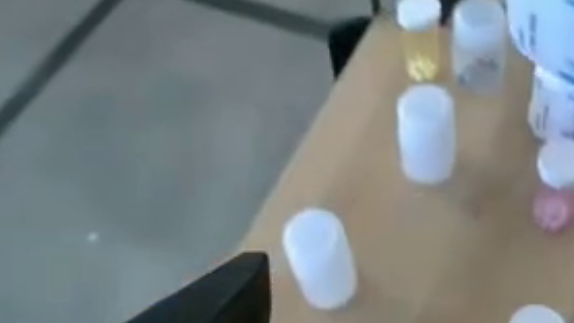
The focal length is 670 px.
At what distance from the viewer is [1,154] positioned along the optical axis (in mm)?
1853

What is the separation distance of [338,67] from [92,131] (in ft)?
4.225

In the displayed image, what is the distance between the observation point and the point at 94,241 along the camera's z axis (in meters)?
1.637

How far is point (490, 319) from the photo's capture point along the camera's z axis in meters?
0.351

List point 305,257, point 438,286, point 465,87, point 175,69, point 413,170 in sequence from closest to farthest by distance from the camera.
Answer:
point 305,257
point 438,286
point 413,170
point 465,87
point 175,69

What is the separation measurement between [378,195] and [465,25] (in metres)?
0.118

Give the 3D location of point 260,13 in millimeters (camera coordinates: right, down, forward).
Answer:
(-70, -422, 1951)

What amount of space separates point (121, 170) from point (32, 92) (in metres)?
0.420

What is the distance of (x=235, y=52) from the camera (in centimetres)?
188.7

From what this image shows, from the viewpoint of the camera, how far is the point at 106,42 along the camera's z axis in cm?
200.8

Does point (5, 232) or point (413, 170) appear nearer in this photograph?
point (413, 170)

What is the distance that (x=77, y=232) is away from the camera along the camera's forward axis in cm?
166.2

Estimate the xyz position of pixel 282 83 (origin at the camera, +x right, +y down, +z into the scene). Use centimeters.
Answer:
(-0.5, -20.4, 179.0)

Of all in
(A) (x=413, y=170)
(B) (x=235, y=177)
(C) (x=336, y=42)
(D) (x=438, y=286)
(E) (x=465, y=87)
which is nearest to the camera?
(D) (x=438, y=286)

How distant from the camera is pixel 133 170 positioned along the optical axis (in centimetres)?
173.1

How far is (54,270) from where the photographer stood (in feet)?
5.304

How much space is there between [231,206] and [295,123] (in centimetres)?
27.1

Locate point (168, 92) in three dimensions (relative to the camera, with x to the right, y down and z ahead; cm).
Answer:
(-30.7, -18.5, 185.6)

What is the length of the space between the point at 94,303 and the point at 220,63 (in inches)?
28.05

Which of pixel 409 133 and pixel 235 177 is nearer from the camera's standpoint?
pixel 409 133

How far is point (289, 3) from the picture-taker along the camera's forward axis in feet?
6.414

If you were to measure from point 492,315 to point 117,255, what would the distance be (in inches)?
53.11

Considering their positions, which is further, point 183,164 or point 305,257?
point 183,164
